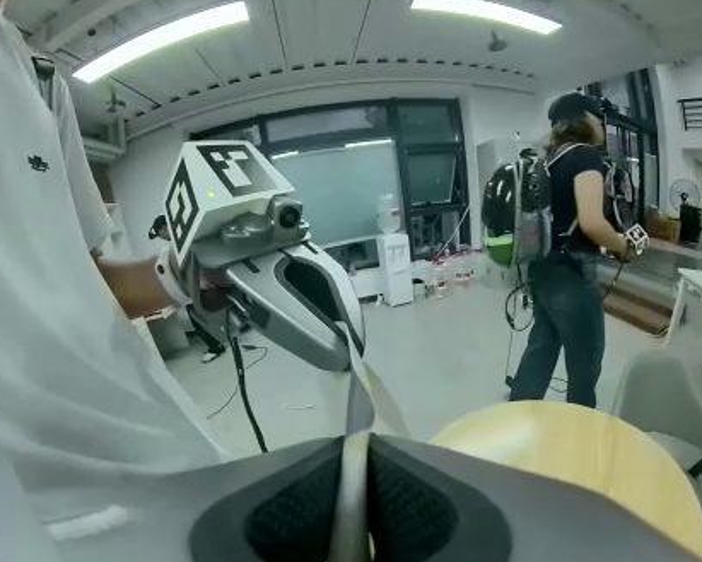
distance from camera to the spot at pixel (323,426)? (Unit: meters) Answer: roughly 1.40 m
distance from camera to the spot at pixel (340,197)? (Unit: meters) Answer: roughly 3.17 m
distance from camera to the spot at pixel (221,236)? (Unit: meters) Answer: roughly 0.19 m
